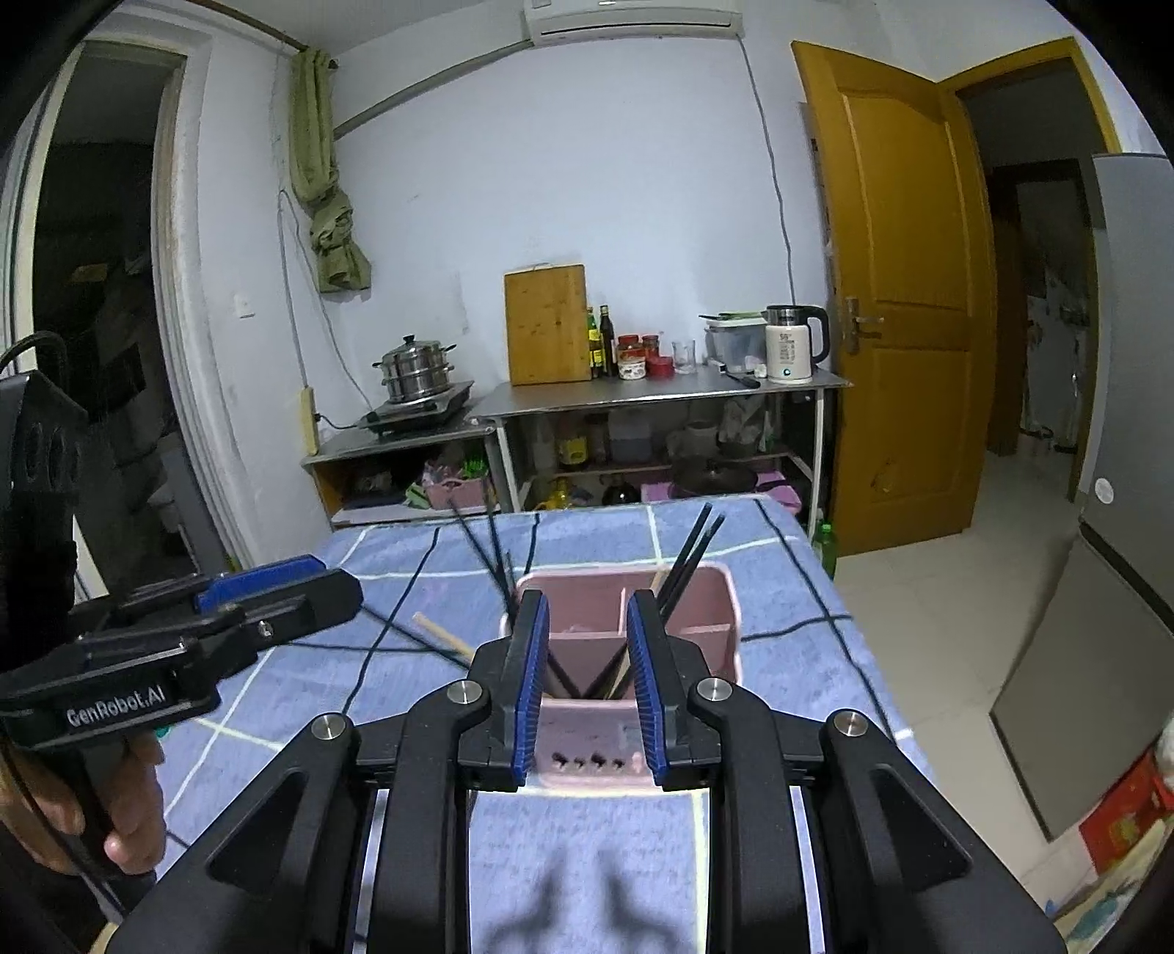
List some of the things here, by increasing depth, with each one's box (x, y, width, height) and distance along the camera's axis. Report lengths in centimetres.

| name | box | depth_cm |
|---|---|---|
| white electric kettle | [764, 305, 67, 78] | 119.3 |
| green plastic bottle | [812, 522, 26, 57] | 137.6 |
| clear plastic container | [704, 317, 63, 57] | 141.3 |
| glass jar | [617, 335, 29, 45] | 152.6 |
| wooden cutting board | [504, 265, 87, 120] | 156.7 |
| clear plastic container | [608, 408, 45, 57] | 164.3 |
| glass jar | [586, 414, 22, 51] | 166.4 |
| clear plastic container | [531, 415, 27, 59] | 166.8 |
| dark glass bottle | [602, 476, 39, 30] | 176.5 |

